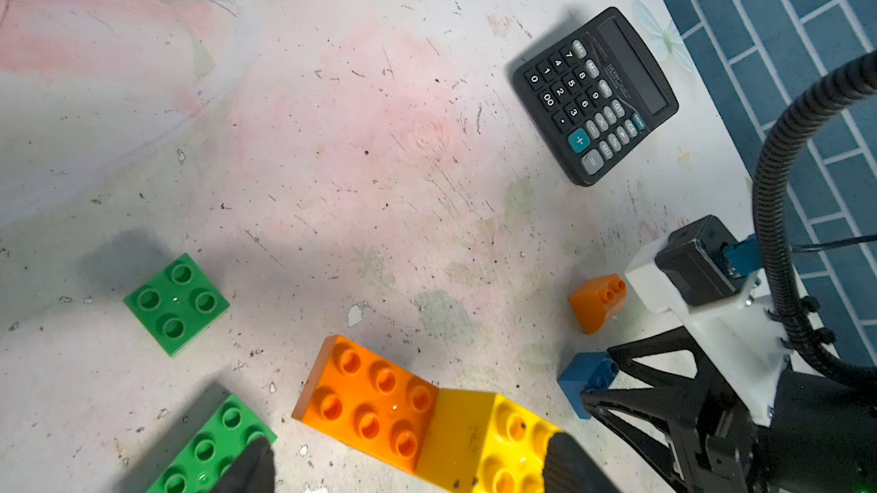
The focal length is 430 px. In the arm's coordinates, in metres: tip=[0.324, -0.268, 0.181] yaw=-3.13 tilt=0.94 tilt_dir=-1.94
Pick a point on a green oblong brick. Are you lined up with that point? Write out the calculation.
Green oblong brick: at (187, 470)
Going straight down, the gripper lands at: (318, 417)
Gap right in the image ≈ -0.036 m
Gap up in the image ≈ -0.024 m
Image right, in the arm's axes = (cos(yaw), sin(yaw)) = (cos(-3.13), sin(-3.13)) = (-1.000, -0.012)
Image up, in the arm's axes = (-sin(yaw), cos(yaw)) = (0.012, -1.000)
Move = gap right × image right + gap up × image up = -0.036 × (-1.000, -0.012) + (-0.024) × (0.012, -1.000) = (0.036, 0.024) m
Target = tip + move = (0.324, -0.268) + (0.036, 0.024) = (0.360, -0.244) m
Length of the move = √(0.036² + 0.024²) = 0.043 m
Lined up (within 0.02 m)? 0.043 ≥ 0.02, so no
